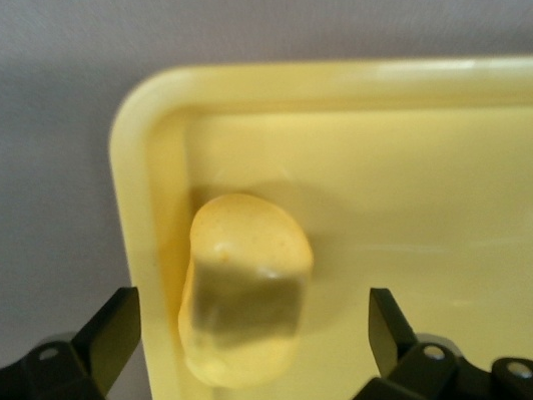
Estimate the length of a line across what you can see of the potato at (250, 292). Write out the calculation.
Physical span: about 5.9 cm
Opposite edges: (185, 283), (304, 300)
Apparent span = sqrt((304 - 185)^2 + (300 - 283)^2) = 120 px
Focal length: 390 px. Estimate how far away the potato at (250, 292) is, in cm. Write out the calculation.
Depth = focal length * physical span / apparent span = 390 * 5.9 / 120 = 19.2 cm
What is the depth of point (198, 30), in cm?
17.2
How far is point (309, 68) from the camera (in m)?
0.16
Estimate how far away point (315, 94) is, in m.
0.16
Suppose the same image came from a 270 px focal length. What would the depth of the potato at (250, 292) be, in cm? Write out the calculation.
Depth = focal length * physical span / apparent span = 270 * 5.9 / 120 = 13.3 cm
